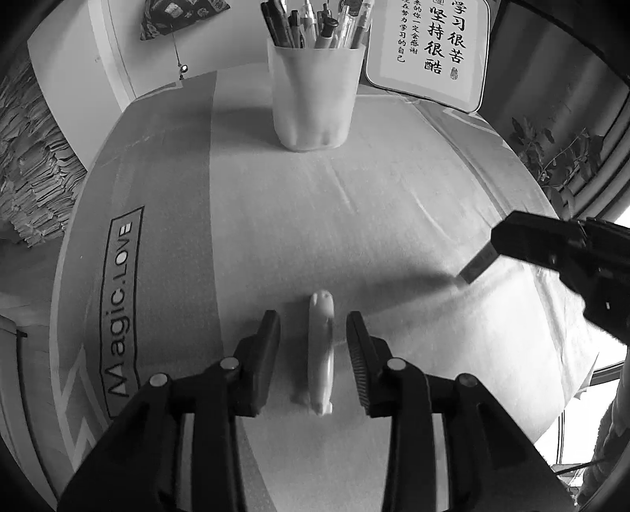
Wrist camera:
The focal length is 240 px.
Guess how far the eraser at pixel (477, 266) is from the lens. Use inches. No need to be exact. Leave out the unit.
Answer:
5
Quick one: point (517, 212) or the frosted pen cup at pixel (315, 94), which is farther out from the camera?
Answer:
frosted pen cup at pixel (315, 94)
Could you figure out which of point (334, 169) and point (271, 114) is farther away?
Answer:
point (271, 114)
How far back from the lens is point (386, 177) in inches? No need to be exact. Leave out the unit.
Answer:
7
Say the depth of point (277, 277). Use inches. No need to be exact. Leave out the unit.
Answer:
6
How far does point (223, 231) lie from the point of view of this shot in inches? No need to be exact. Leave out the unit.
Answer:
6
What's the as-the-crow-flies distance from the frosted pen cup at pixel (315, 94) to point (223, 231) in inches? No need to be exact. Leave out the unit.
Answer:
5
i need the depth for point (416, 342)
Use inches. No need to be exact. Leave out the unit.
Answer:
5
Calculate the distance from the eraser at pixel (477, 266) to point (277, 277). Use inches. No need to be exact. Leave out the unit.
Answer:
5
